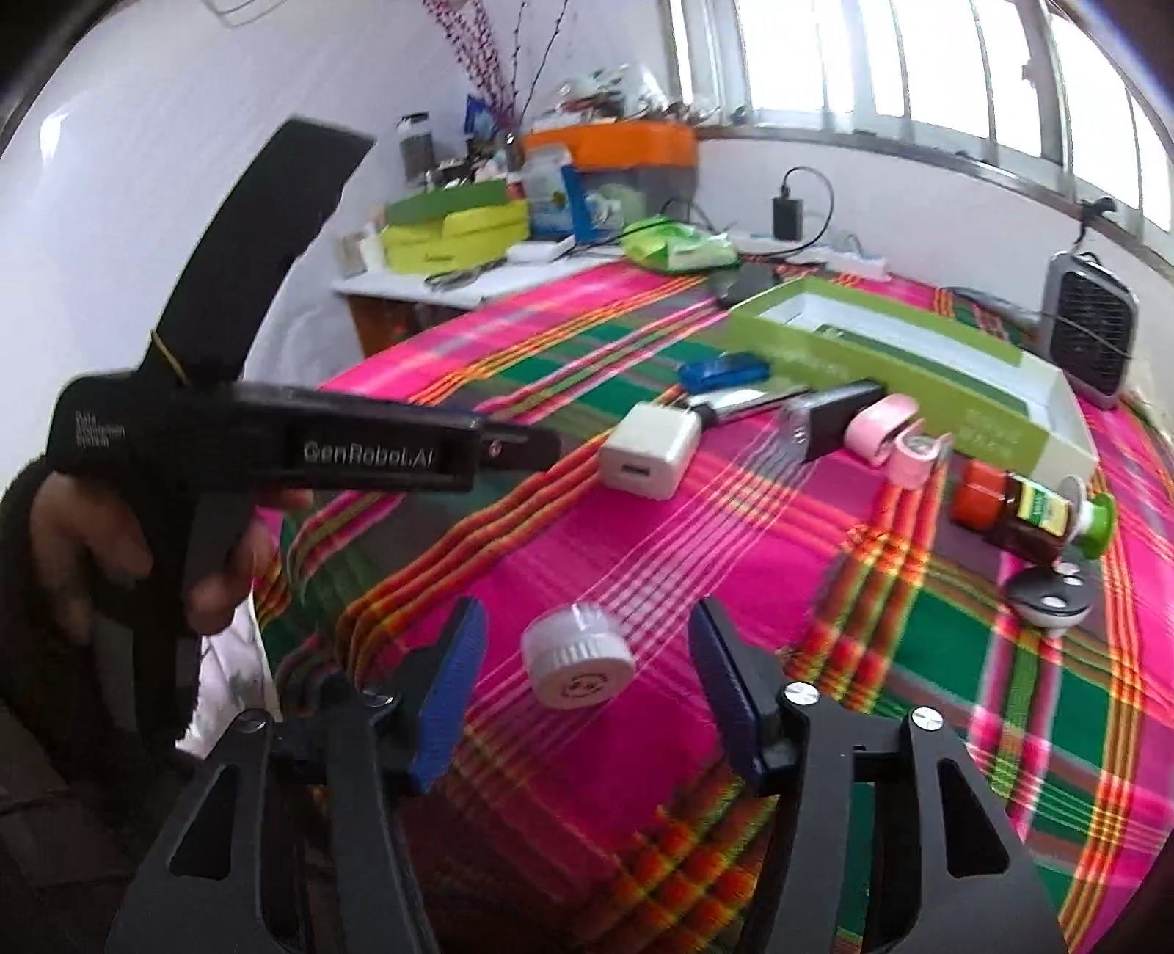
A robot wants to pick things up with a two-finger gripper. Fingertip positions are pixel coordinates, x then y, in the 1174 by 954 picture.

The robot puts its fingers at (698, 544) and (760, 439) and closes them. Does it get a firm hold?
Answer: No

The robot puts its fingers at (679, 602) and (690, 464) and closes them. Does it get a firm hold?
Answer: No

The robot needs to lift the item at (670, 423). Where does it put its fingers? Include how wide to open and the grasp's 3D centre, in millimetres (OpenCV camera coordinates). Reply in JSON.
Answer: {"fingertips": [[591, 461], [705, 476]], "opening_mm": 49, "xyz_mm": [26, -10, 186]}

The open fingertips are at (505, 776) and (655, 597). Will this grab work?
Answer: Yes

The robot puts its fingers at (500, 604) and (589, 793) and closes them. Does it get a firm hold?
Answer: Yes

